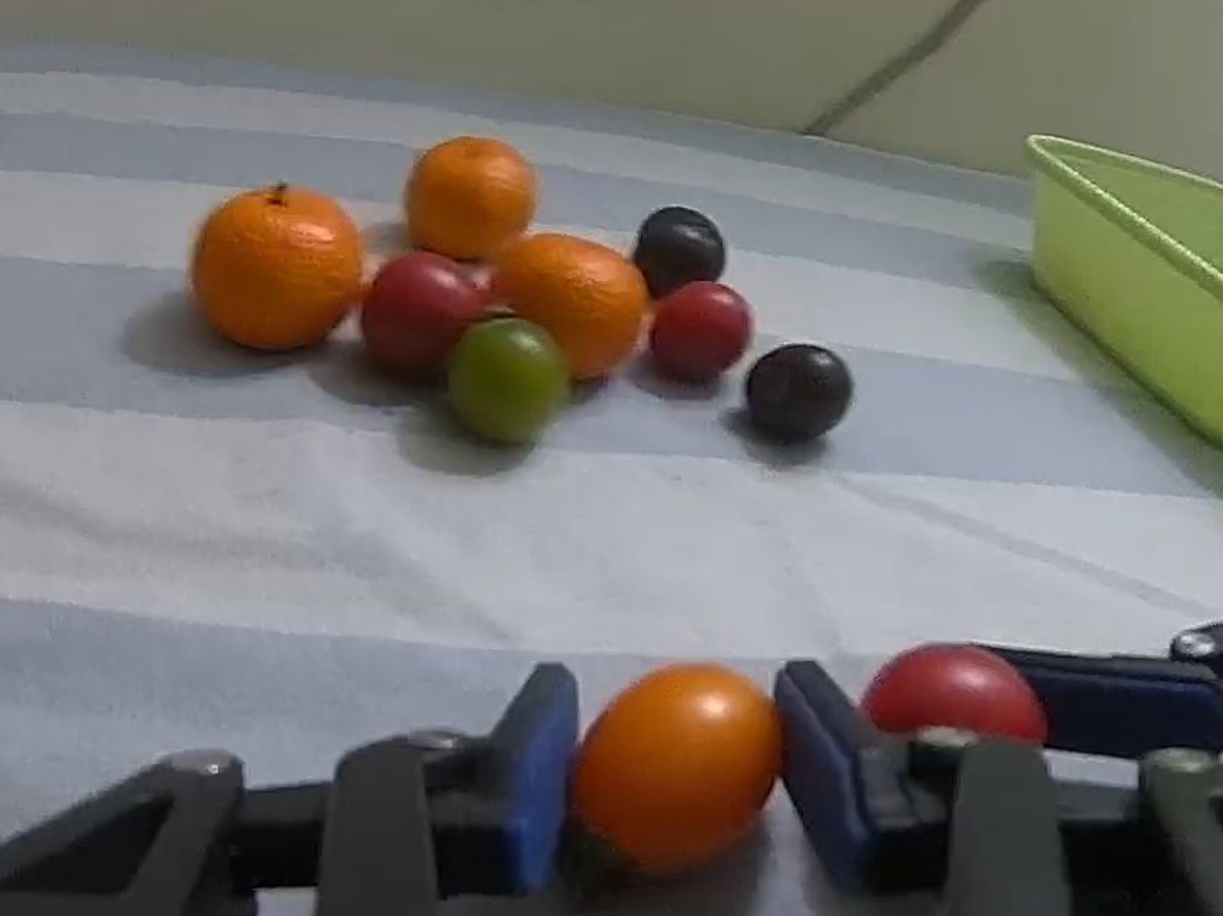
<question>which direction in depth does the green basket at (1139,248) travel to get to the orange tomato at (677,767): farther from the camera or closer to it?
A: closer B: farther</question>
<answer>A</answer>
<question>Select right or left: which side of the green basket at (1139,248) is the orange tomato at (677,767) on in the image?
A: right B: left</question>
<answer>B</answer>
<question>is the green tomato at (509,379) too wide for a gripper opening of 4 centimetres?
A: Yes B: No</question>
<answer>B</answer>
